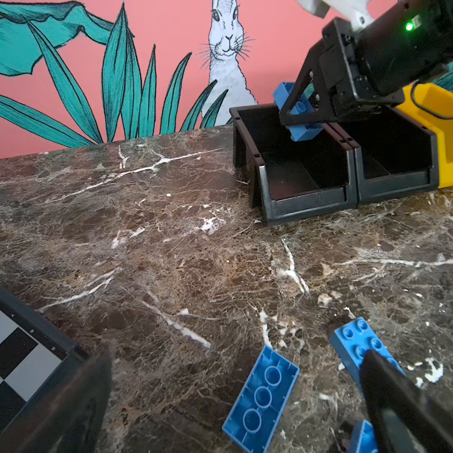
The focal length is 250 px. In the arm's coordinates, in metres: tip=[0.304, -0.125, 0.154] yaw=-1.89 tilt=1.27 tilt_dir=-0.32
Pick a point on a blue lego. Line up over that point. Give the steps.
Blue lego: at (251, 422)
Going straight down, the gripper lands at: (230, 430)
Offset right in the picture ≈ 0.015 m
Offset up in the picture ≈ 0.005 m
Picture right, in the arm's axes = (cos(yaw), sin(yaw)) = (cos(-1.89), sin(-1.89)) = (-0.314, -0.949)
Picture up, in the arm's axes = (-sin(yaw), cos(yaw)) = (0.949, -0.314)
Move = offset right × picture right + offset up × picture up = 0.015 × (-0.314, -0.949) + 0.005 × (0.949, -0.314) = (0.000, -0.016) m
New position = tip + move = (0.304, -0.125) + (0.000, -0.016) = (0.304, -0.141) m
Distance to move = √(0.000² + (-0.016)²) = 0.016 m
Lined up before moving (within 0.02 m)? 0.016 < 0.02, so yes
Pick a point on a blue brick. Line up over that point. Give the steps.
Blue brick: at (354, 338)
Going straight down, the gripper lands at: (230, 430)
Offset right in the picture ≈ 0.107 m
Offset up in the picture ≈ 0.058 m
Picture right, in the arm's axes = (cos(yaw), sin(yaw)) = (cos(-1.89), sin(-1.89)) = (-0.314, -0.949)
Picture up, in the arm's axes = (-sin(yaw), cos(yaw)) = (0.949, -0.314)
Move = offset right × picture right + offset up × picture up = 0.107 × (-0.314, -0.949) + 0.058 × (0.949, -0.314) = (0.021, -0.120) m
New position = tip + move = (0.304, -0.125) + (0.021, -0.120) = (0.325, -0.245) m
Distance to move = √(0.021² + (-0.120)²) = 0.122 m
Lined up before moving (within 0.02 m)? 0.122 ≥ 0.02, so no
